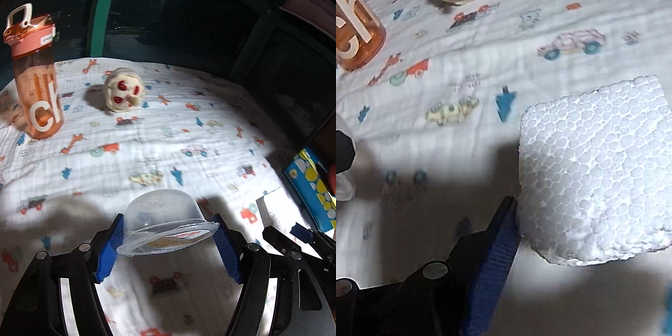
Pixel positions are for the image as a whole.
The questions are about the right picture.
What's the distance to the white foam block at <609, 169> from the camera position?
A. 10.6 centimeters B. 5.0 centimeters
A
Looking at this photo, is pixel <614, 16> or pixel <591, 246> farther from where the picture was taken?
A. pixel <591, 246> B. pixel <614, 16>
B
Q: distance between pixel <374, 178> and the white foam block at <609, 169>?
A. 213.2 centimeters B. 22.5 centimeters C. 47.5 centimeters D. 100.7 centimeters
B
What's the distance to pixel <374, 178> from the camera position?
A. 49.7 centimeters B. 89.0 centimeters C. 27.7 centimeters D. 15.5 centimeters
C
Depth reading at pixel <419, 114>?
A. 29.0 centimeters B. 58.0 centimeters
A
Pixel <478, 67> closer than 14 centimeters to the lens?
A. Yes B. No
B
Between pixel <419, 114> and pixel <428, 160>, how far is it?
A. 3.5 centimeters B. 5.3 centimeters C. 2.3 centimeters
B
